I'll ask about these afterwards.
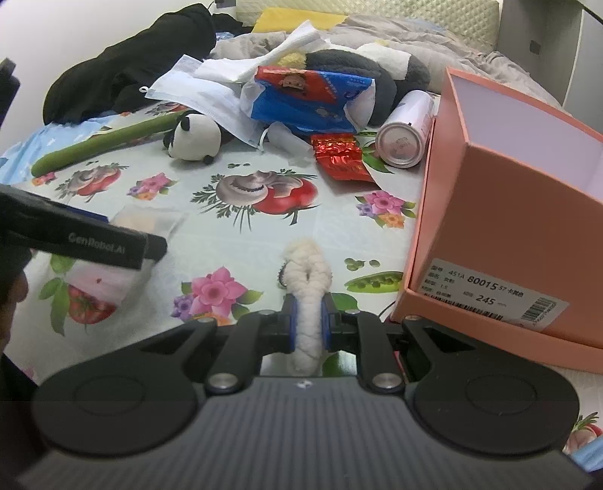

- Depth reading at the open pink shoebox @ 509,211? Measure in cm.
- 9.1 cm.
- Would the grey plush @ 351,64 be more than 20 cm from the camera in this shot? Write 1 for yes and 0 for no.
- 1
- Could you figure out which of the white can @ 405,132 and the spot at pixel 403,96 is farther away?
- The spot at pixel 403,96.
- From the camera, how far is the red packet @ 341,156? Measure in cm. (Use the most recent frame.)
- 30.5 cm.
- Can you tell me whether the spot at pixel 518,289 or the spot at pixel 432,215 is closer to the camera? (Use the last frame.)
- The spot at pixel 518,289.
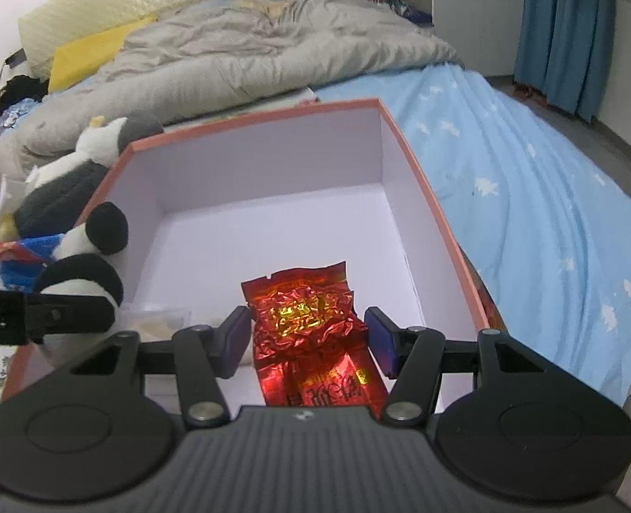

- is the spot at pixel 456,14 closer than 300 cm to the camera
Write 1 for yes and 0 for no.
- 1
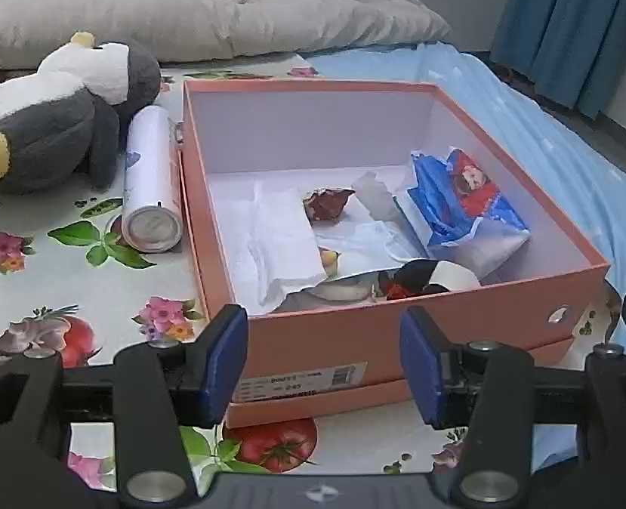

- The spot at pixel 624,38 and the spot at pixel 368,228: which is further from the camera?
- The spot at pixel 624,38.
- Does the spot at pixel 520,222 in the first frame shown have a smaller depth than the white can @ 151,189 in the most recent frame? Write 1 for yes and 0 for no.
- 1
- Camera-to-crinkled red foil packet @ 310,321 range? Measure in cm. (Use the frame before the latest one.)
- 14.9 cm.
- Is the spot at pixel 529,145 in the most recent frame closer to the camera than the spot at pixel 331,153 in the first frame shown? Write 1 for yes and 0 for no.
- 0
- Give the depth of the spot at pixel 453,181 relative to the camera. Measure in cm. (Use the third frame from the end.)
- 10.0 cm.
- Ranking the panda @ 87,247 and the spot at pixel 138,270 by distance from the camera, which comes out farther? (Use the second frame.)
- The spot at pixel 138,270.
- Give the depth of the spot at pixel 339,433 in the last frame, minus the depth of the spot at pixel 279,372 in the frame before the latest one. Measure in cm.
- 27.8 cm.
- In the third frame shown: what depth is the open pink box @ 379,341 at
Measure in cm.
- 37.9 cm.
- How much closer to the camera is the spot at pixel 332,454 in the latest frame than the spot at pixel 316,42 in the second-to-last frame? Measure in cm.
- 24.0 cm.
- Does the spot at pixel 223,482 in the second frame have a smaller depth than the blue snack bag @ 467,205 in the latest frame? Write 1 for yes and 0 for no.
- 1
